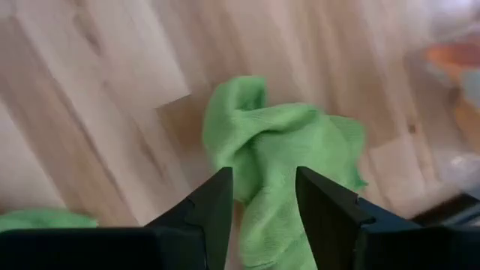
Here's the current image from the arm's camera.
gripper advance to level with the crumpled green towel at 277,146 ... 5.5 cm
